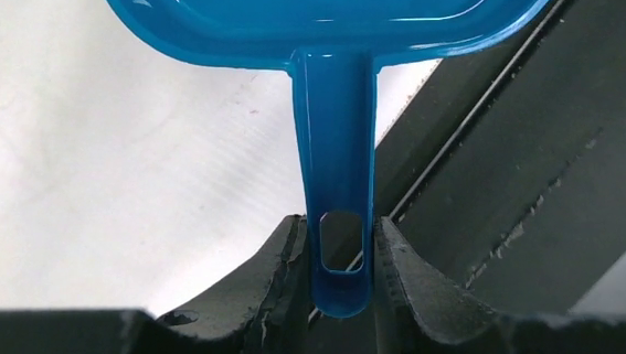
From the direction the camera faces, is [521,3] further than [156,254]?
No

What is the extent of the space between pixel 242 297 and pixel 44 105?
0.854 feet

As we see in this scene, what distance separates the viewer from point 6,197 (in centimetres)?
31.2

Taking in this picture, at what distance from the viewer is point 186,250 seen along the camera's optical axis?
0.311m

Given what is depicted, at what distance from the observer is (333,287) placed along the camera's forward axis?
0.440ft

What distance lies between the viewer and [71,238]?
0.316 meters

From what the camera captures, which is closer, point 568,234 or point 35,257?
point 568,234

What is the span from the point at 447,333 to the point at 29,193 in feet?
1.029

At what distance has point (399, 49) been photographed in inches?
4.62

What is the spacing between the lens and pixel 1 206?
0.314 metres

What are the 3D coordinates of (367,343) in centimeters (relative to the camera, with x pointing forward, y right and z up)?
(31.9, 3.8, -11.1)

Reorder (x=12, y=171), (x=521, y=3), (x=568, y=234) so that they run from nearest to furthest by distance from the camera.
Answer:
(x=521, y=3) < (x=568, y=234) < (x=12, y=171)

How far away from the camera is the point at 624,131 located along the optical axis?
263 mm

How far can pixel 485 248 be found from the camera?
293mm

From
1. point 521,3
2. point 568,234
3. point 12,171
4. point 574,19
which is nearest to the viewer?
point 521,3

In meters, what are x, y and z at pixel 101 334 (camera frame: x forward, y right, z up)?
(0.035, -0.015, -0.011)

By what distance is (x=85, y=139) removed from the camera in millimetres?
296

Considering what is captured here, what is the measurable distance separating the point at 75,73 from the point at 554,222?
0.971ft

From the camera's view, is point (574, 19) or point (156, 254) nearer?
point (574, 19)

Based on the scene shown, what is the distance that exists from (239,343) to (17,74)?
0.293 metres

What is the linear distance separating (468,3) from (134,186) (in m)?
0.236

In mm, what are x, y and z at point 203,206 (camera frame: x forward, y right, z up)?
(301, -65, -18)

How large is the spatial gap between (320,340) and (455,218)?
0.121 meters
